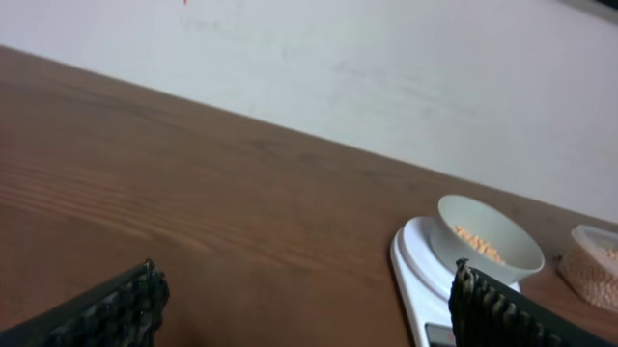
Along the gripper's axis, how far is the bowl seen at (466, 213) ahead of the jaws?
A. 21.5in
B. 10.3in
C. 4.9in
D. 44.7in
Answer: B.
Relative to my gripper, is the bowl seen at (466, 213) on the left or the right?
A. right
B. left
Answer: A.
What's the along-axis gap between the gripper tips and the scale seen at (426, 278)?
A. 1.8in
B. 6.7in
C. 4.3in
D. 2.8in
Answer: B.
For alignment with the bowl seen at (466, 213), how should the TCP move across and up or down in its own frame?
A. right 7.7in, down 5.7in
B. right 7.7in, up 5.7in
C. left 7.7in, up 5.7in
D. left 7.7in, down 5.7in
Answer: A.
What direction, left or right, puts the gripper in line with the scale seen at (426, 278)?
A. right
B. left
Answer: A.
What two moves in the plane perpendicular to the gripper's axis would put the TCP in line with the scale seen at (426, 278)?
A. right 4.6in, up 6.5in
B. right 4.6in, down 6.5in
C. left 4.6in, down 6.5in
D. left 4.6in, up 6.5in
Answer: B.
